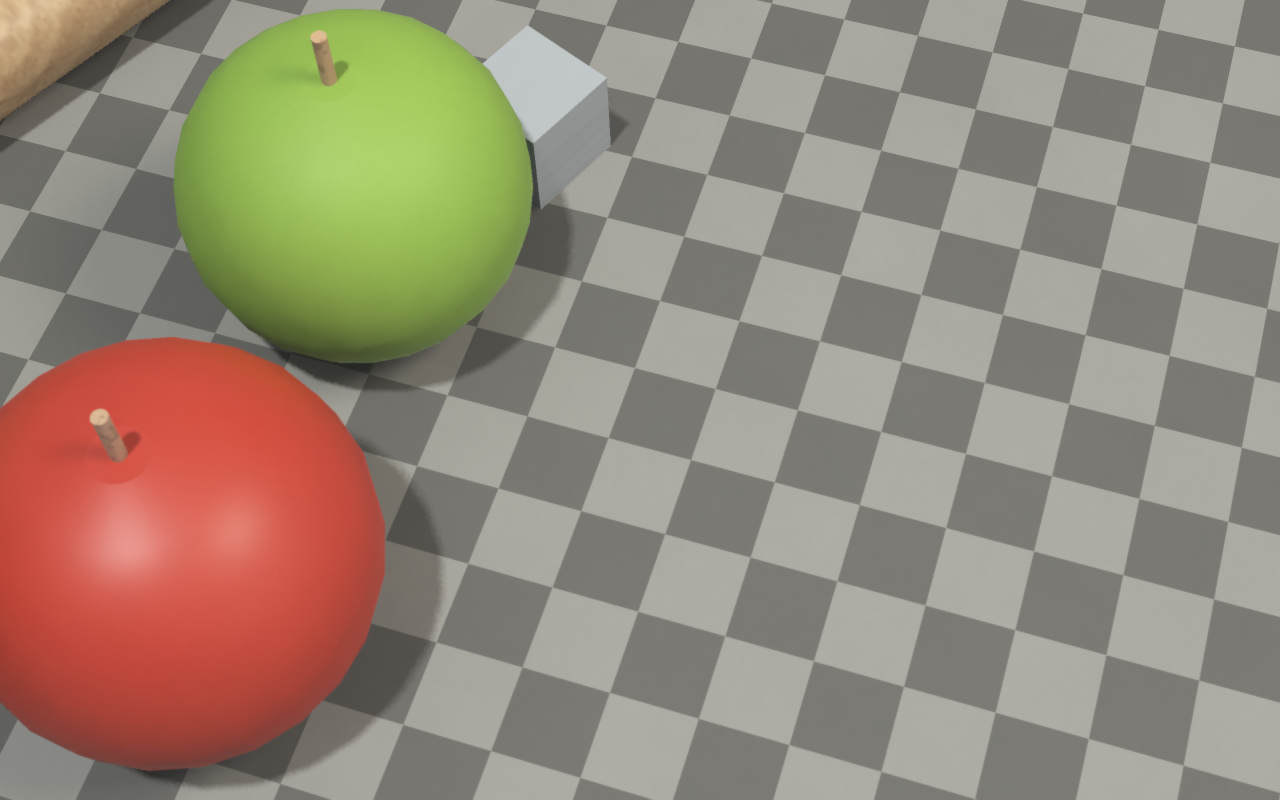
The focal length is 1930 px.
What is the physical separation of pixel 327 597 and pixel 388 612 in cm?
4.5

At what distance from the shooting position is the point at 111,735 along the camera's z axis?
0.269m

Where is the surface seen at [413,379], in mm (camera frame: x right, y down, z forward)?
(-40, -4, 340)

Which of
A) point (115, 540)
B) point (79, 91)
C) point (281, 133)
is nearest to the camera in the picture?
point (115, 540)

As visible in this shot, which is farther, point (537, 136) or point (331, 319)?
point (537, 136)

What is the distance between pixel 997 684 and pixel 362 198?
127 millimetres

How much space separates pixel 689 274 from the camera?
35.1 cm

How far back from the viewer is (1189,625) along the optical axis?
1.027ft

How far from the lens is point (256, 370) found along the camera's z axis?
0.928 ft

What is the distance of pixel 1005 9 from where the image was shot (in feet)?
1.253

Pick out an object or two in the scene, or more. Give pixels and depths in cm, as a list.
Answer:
- cube [553,109]: 34.6 cm

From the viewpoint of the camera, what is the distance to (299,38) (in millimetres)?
311

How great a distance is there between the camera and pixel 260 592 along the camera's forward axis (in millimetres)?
265

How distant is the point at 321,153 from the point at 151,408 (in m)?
0.053

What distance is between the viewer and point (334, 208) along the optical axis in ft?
0.981

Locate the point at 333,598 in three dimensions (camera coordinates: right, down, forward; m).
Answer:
(-0.044, 0.028, 0.275)

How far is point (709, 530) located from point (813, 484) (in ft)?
0.065

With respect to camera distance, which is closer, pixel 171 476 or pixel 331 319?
pixel 171 476
